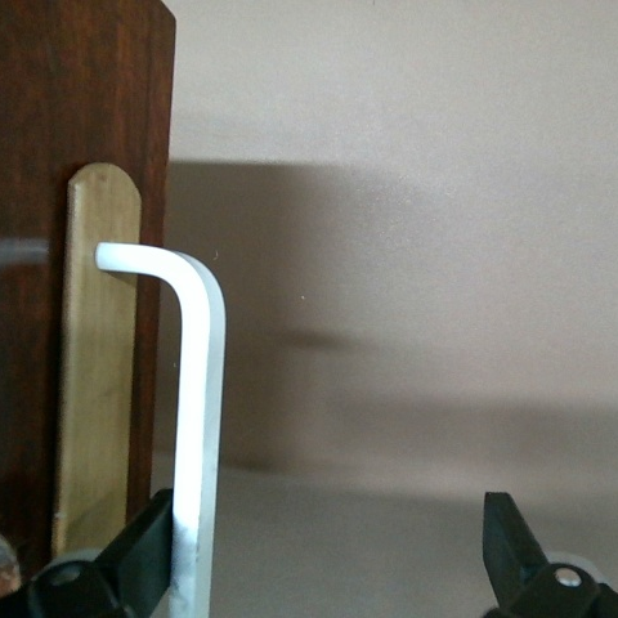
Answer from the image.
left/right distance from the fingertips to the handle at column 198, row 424 3.4 cm left
